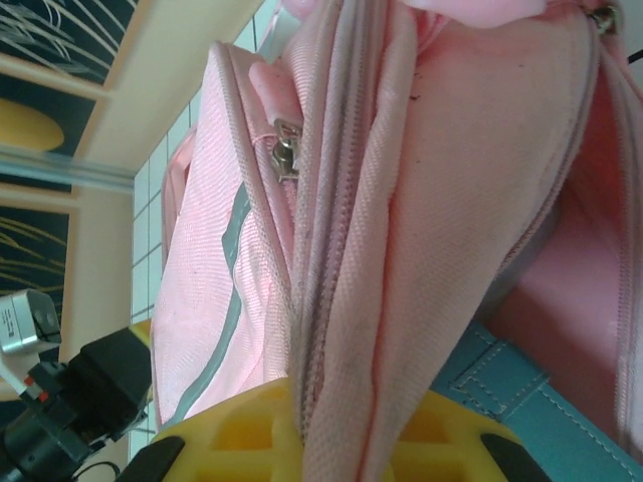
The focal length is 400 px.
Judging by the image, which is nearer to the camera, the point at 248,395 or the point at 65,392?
the point at 248,395

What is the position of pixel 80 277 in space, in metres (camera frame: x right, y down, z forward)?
(-0.475, 0.064, 0.778)

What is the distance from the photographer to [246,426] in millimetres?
70

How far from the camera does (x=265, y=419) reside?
0.230ft

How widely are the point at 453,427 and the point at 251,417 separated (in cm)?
3.5

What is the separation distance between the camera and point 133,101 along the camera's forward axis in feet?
2.174

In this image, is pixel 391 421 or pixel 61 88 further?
pixel 61 88

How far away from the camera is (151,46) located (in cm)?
55.9

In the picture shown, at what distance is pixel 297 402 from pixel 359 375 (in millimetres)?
12

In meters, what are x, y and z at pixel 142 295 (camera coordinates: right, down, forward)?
(-0.332, 0.094, 0.733)

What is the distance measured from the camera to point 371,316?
68 mm

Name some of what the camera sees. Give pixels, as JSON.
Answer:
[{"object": "teal case", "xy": [532, 402]}]

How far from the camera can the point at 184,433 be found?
64 millimetres

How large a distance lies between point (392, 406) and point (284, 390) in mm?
24

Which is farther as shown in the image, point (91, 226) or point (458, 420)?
point (91, 226)

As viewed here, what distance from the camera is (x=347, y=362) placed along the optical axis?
0.210 ft

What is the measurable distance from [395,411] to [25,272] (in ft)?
2.851

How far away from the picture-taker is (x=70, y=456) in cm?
24.2
